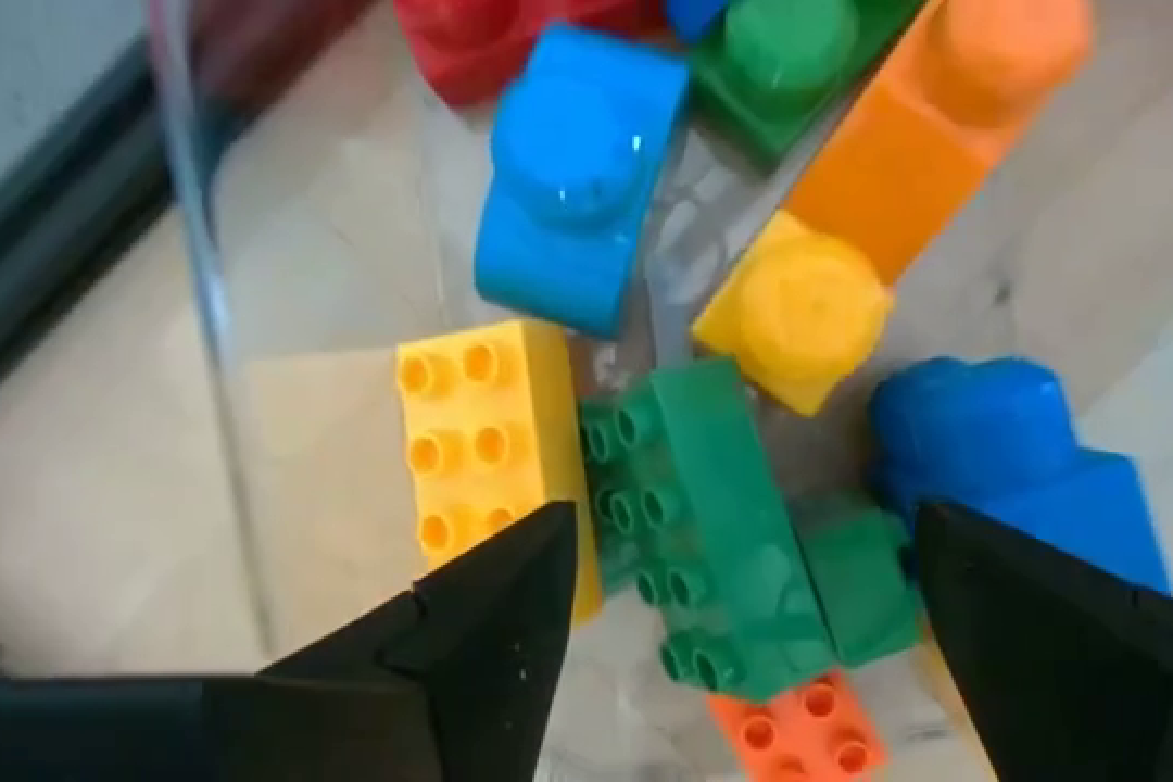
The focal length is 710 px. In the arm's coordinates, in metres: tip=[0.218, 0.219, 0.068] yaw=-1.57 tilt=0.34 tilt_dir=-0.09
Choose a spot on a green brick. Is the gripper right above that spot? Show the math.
Green brick: pixel (694, 522)
Going straight down, the gripper lands at: (724, 494)
Error right in the image ≈ -0.006 m
Error up in the image ≈ -0.006 m
Image right, in the arm's axes = (cos(yaw), sin(yaw)) = (cos(-1.57), sin(-1.57)) = (0.001, -1.000)
Image up, in the arm's axes = (-sin(yaw), cos(yaw)) = (1.000, 0.001)
Move = error right × image right + error up × image up = -0.006 × (0.001, -1.000) + (-0.006) × (1.000, 0.001) = (-0.006, 0.006) m
Goal = tip + move = (0.218, 0.219) + (-0.006, 0.006) = (0.212, 0.225) m
Length of the move = √((-0.006)² + 0.006²) = 0.008 m
Lined up (within 0.02 m)? 0.008 < 0.02, so yes
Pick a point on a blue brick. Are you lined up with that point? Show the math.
Blue brick: pixel (568, 168)
Going straight down, the gripper lands at: (724, 494)
Error right in the image ≈ -0.029 m
Error up in the image ≈ 0.061 m
Image right, in the arm's axes = (cos(yaw), sin(yaw)) = (cos(-1.57), sin(-1.57)) = (0.001, -1.000)
Image up, in the arm's axes = (-sin(yaw), cos(yaw)) = (1.000, 0.001)
Move = error right × image right + error up × image up = -0.029 × (0.001, -1.000) + 0.061 × (1.000, 0.001) = (0.061, 0.029) m
Goal = tip + move = (0.218, 0.219) + (0.061, 0.029) = (0.279, 0.248) m
Length of the move = √(0.061² + 0.029²) = 0.068 m
Lined up (within 0.02 m)? 0.068 ≥ 0.02, so no
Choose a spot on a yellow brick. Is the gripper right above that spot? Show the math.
Yellow brick: pixel (465, 444)
Going straight down, the gripper lands at: (724, 494)
Error right in the image ≈ -0.052 m
Error up in the image ≈ 0.010 m
Image right, in the arm's axes = (cos(yaw), sin(yaw)) = (cos(-1.57), sin(-1.57)) = (0.001, -1.000)
Image up, in the arm's axes = (-sin(yaw), cos(yaw)) = (1.000, 0.001)
Move = error right × image right + error up × image up = -0.052 × (0.001, -1.000) + 0.010 × (1.000, 0.001) = (0.010, 0.052) m
Goal = tip + move = (0.218, 0.219) + (0.010, 0.052) = (0.228, 0.271) m
Length of the move = √(0.010² + 0.052²) = 0.053 m
Lined up (within 0.02 m)? 0.053 ≥ 0.02, so no
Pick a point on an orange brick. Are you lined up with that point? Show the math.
Orange brick: pixel (965, 98)
Going straight down, the gripper lands at: (724, 494)
Error right in the image ≈ 0.047 m
Error up in the image ≈ 0.076 m
Image right, in the arm's axes = (cos(yaw), sin(yaw)) = (cos(-1.57), sin(-1.57)) = (0.001, -1.000)
Image up, in the arm's axes = (-sin(yaw), cos(yaw)) = (1.000, 0.001)
Move = error right × image right + error up × image up = 0.047 × (0.001, -1.000) + 0.076 × (1.000, 0.001) = (0.076, -0.047) m
Goal = tip + move = (0.218, 0.219) + (0.076, -0.047) = (0.294, 0.172) m
Length of the move = √(0.076² + (-0.047)²) = 0.089 m
Lined up (within 0.02 m)? 0.089 ≥ 0.02, so no
